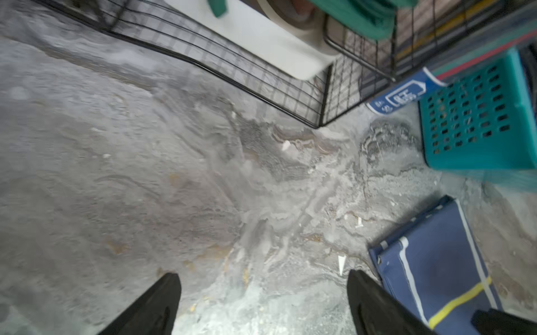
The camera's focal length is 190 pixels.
[INFO] the pillowcase at <435, 273> fingertip range (mm): 259
[INFO] offset to the teal basket at <476, 116>, gripper frame (mm; use signs: + is right and up and forward): (+235, +44, +148)
